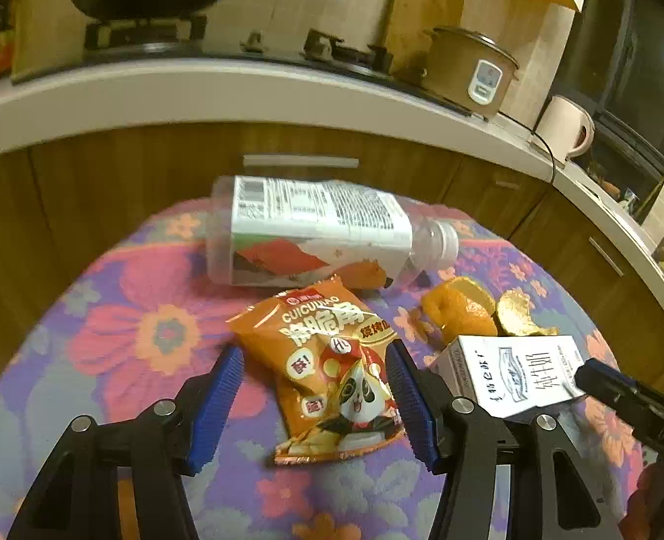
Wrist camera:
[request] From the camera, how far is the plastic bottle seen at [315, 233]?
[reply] approximately 6.6 inches
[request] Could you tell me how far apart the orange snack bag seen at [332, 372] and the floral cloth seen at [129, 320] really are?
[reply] approximately 5.0 inches
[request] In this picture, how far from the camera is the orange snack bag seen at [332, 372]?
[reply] approximately 5.5 inches
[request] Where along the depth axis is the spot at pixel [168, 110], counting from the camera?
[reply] approximately 8.2 inches
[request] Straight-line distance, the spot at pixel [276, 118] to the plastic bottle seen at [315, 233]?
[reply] approximately 6.6 inches
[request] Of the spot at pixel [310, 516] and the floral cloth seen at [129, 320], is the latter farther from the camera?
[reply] yes
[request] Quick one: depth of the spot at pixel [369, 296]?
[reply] approximately 8.7 inches
